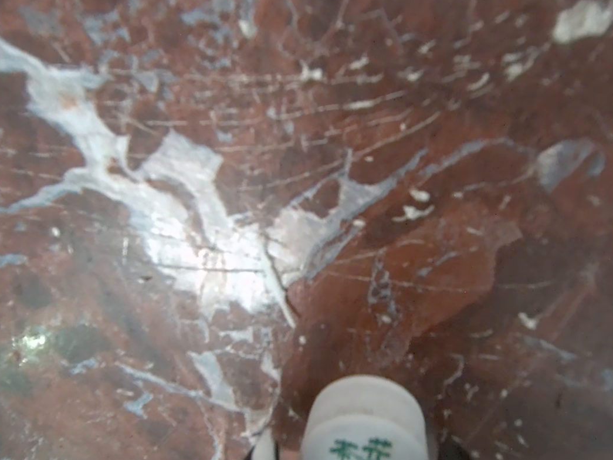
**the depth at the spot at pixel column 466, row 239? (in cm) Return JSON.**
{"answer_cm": 7.6}

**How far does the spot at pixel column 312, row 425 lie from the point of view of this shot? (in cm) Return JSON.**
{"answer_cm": 9.0}

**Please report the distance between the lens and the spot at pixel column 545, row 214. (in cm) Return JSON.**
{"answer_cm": 7.1}

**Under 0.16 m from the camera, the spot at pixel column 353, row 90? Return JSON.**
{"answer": true}

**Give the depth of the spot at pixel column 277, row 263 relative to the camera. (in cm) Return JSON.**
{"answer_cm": 8.7}

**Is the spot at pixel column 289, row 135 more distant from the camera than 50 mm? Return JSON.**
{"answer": true}

